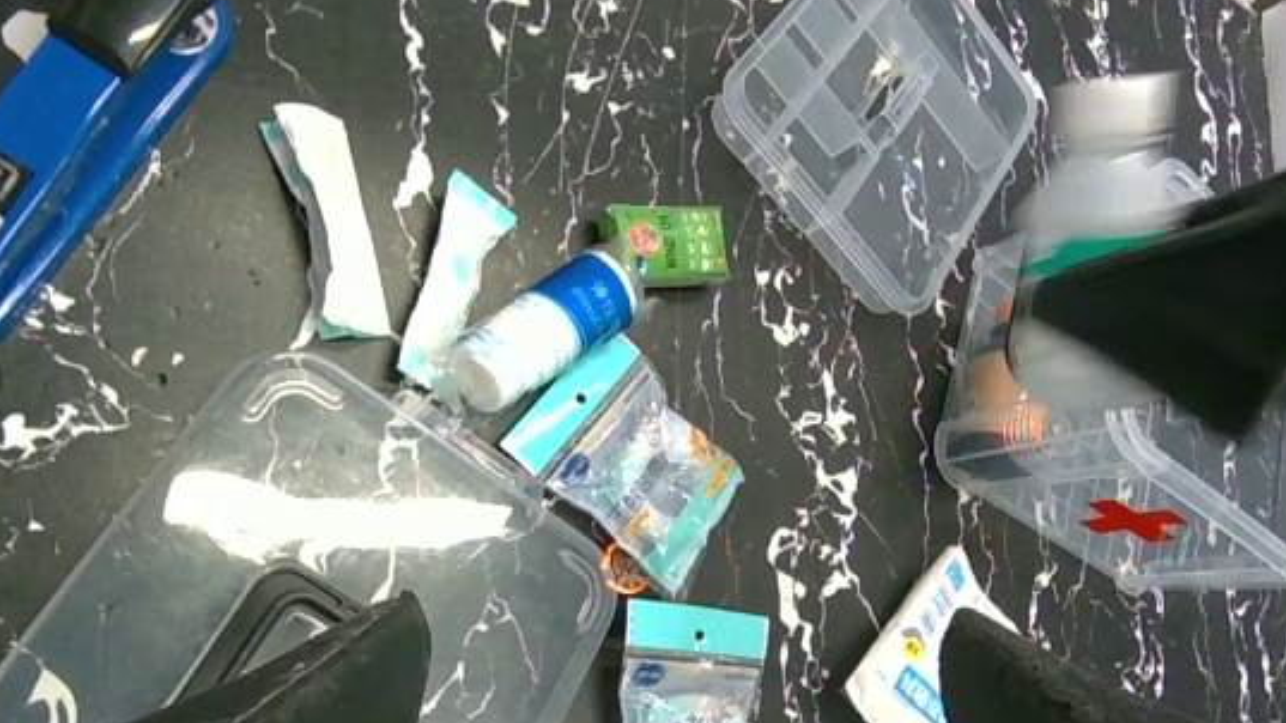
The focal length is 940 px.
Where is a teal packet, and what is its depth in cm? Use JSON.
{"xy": [693, 659], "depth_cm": 40.5}
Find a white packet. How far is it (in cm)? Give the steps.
Pixel: (353, 312)
Endpoints: (311, 105), (355, 336)
Span in the image = √((355 - 311)² + (336 - 105)²) = 235 px
Real span ≈ 8.9 cm
Distance = focal length · real span / span in the image = 940 · 8.9 / 235 = 35.6 cm
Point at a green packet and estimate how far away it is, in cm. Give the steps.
Pixel: (671, 245)
Endpoints: (664, 207), (664, 286)
Span in the image = 286 - 207 = 79 px
Real span ≈ 3.5 cm
Distance = focal length · real span / span in the image = 940 · 3.5 / 79 = 41.6 cm
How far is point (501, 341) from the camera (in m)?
0.349
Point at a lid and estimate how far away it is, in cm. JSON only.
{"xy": [305, 503], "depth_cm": 34.1}
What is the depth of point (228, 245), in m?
0.338
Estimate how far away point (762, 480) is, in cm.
45.4
